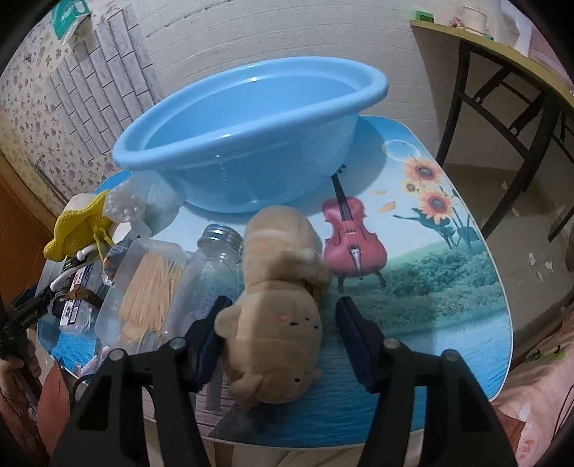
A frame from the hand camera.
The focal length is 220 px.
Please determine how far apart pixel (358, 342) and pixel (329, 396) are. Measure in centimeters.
5.3

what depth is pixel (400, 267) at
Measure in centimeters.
13.7

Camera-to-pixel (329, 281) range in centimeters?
11.4

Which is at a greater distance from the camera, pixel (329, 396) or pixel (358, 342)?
pixel (329, 396)

